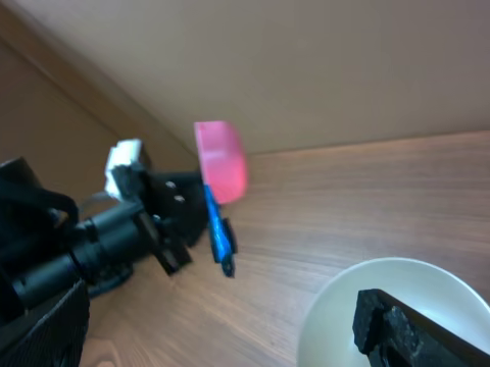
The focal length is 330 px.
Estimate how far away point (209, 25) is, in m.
0.539
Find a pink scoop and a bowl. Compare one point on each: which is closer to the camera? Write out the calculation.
Pink scoop: pixel (223, 159), depth: about 25.2 cm
Bowl: pixel (418, 281), depth: about 30.0 cm
Depths: 25.2 < 30.0
Closer: pink scoop
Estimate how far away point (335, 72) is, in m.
0.490
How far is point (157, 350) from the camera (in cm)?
63.8
